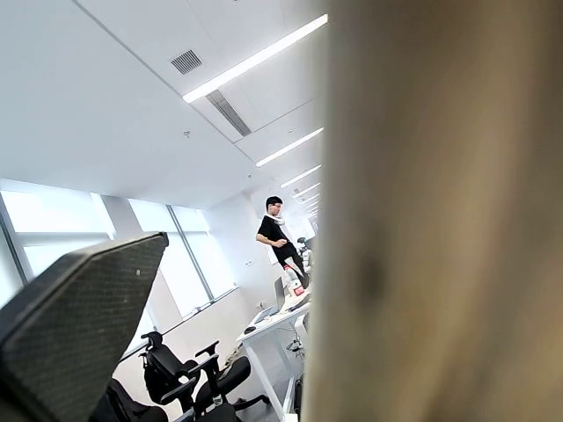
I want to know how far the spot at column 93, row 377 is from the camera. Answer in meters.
0.062 meters

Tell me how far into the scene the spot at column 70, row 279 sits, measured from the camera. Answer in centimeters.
5.6 centimeters

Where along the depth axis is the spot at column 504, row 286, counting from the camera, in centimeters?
11.6 centimeters

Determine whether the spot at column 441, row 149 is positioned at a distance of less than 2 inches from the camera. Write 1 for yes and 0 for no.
0

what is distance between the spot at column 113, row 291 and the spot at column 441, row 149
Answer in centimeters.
13.2 centimeters

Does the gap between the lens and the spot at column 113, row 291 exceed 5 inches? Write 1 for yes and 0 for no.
0

